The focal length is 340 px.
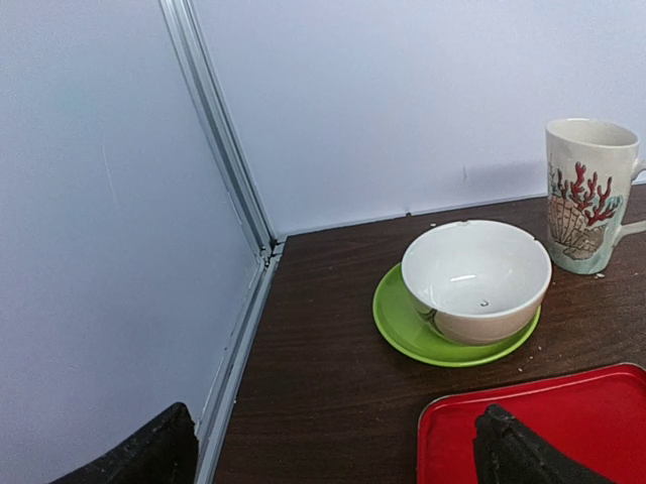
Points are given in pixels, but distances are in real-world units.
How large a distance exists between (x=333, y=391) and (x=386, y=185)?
1.008ft

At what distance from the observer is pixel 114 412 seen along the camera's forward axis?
0.193 meters

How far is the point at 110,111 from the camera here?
239 mm

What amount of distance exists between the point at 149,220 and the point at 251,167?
220mm

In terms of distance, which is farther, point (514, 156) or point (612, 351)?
point (514, 156)

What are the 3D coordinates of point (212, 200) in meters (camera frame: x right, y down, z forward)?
(-0.150, -0.066, 0.407)

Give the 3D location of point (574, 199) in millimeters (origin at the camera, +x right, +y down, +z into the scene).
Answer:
(215, -47, 245)

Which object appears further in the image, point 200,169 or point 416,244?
point 200,169

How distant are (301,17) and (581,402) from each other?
487 mm

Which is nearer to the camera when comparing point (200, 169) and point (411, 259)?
point (411, 259)

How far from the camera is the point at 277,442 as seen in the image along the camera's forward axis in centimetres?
22.8

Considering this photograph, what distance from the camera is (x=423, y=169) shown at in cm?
45.2

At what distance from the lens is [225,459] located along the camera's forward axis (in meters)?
0.222

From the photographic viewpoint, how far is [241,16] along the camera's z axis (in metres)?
0.355

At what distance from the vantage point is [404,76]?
15.15 inches

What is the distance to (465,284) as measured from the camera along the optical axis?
0.290m

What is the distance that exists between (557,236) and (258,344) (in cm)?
31.8

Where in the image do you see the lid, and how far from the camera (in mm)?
[565, 425], 175 mm
